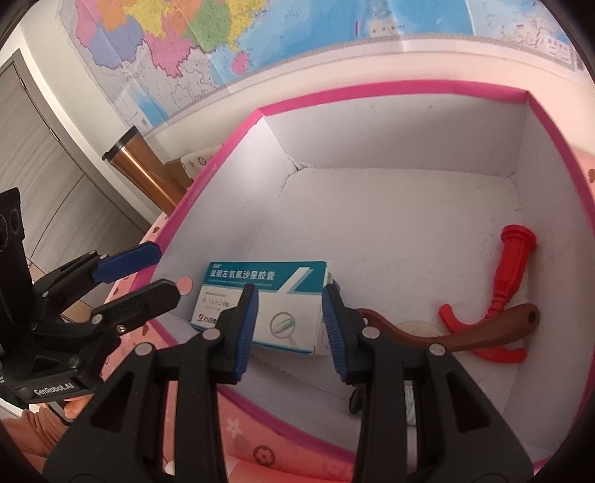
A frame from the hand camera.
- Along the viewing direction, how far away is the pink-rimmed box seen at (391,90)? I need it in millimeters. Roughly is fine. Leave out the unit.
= 158
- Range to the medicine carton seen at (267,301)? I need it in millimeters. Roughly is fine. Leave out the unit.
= 161
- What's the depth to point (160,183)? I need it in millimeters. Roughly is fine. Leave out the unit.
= 382
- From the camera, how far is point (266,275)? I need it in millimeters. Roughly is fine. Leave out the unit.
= 174
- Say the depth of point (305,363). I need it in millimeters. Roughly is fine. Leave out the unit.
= 164
